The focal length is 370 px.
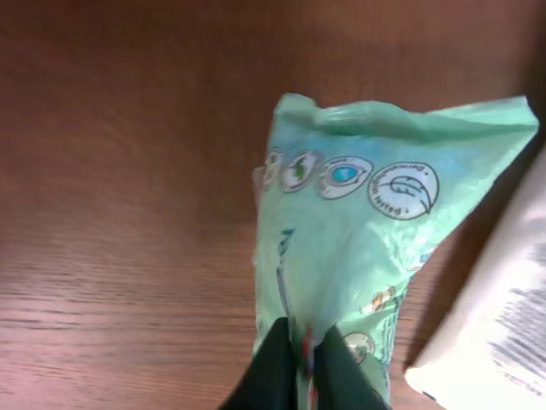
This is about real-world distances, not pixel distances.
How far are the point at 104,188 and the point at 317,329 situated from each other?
14.1 centimetres

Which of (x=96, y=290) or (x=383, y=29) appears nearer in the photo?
(x=383, y=29)

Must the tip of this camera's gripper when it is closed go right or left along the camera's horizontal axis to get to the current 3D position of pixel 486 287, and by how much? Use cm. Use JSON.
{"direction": "right", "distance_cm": 8.8}

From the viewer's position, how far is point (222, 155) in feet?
0.573

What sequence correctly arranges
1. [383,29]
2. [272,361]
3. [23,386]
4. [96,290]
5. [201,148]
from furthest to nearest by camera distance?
1. [23,386]
2. [96,290]
3. [201,148]
4. [383,29]
5. [272,361]

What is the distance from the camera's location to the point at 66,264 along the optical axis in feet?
0.658

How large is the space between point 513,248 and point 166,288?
16.7 centimetres

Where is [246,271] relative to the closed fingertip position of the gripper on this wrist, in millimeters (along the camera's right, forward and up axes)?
(-21, 94, 0)

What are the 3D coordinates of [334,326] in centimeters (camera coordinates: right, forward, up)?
(1.5, 8.7, -2.9)

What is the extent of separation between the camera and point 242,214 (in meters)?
0.181

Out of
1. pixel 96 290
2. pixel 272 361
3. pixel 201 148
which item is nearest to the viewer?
pixel 272 361

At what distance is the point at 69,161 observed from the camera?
0.185 m

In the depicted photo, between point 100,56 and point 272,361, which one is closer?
point 272,361

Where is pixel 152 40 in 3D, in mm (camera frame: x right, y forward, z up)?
(-52, 165, 71)

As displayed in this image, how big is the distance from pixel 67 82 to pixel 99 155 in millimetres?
34

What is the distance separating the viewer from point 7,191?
19.4 cm

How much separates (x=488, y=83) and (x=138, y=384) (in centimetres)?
23.8

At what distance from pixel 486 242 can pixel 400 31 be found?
105 millimetres

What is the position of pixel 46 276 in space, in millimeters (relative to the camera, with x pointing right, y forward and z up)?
(-118, 204, -37)

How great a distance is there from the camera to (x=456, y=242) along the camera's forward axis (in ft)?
0.560

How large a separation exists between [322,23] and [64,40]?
0.114 metres

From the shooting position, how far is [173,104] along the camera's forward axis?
0.562 feet

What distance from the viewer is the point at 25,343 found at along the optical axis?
21.7cm

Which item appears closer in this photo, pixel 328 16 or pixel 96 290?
pixel 328 16

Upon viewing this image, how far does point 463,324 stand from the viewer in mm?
167

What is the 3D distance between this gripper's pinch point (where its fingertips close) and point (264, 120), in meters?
0.103

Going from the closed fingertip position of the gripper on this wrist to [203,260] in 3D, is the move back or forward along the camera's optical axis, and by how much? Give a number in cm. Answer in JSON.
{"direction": "forward", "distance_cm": 9.5}
